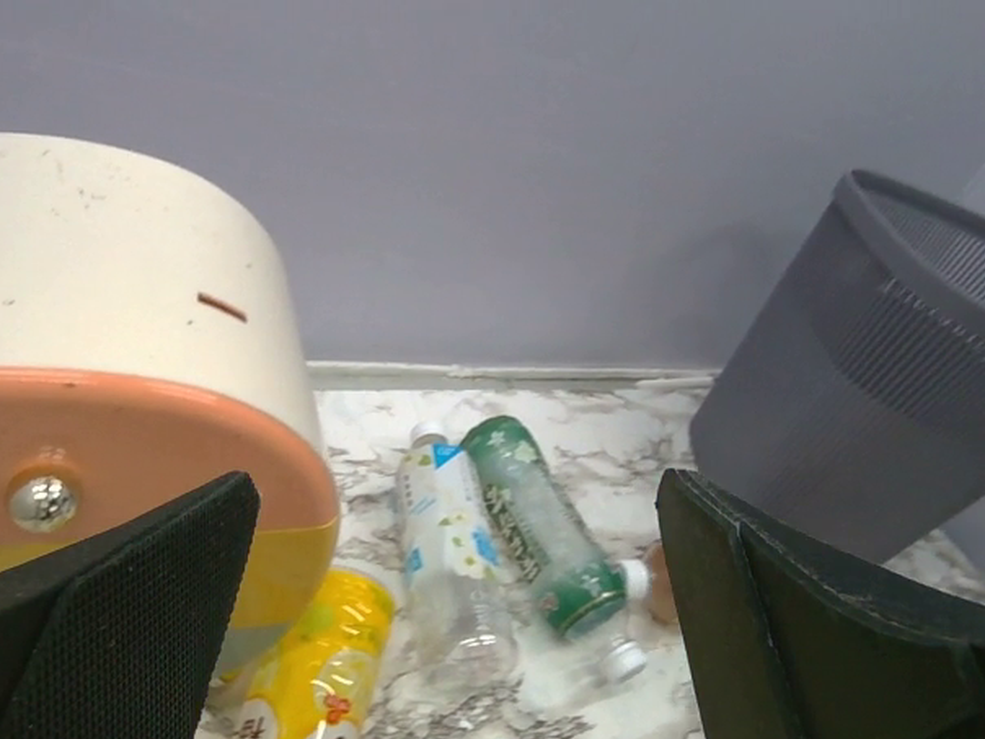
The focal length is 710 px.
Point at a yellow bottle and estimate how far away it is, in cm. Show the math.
Position in the image: (307, 705)
Opposite edges: (262, 666), (370, 702)
Span in pixels = √((370 - 262)² + (702 - 666)²) = 114 px
True span ≈ 6.2 cm
Distance from the camera = focal length × true span / span in pixels = 710 × 6.2 / 114 = 38.6 cm
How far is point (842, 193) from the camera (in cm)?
58.2
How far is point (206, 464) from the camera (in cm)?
26.5
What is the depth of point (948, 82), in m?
0.687
